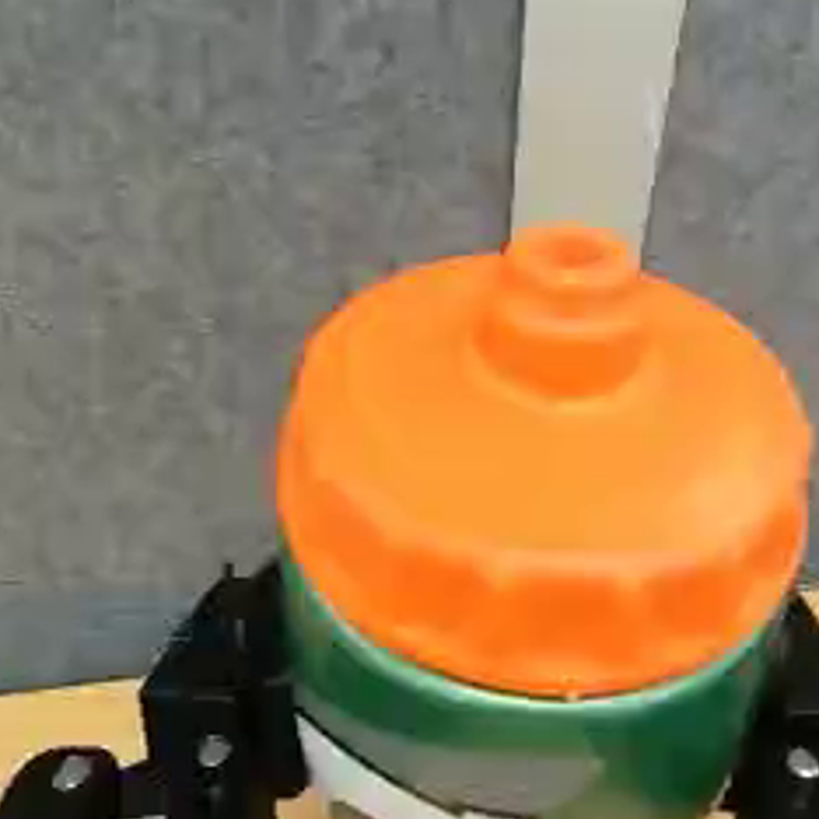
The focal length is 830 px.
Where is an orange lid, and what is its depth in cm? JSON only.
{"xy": [547, 456], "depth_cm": 9.2}
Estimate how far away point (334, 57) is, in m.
0.206
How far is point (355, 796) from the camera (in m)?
0.114
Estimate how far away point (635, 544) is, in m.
0.087
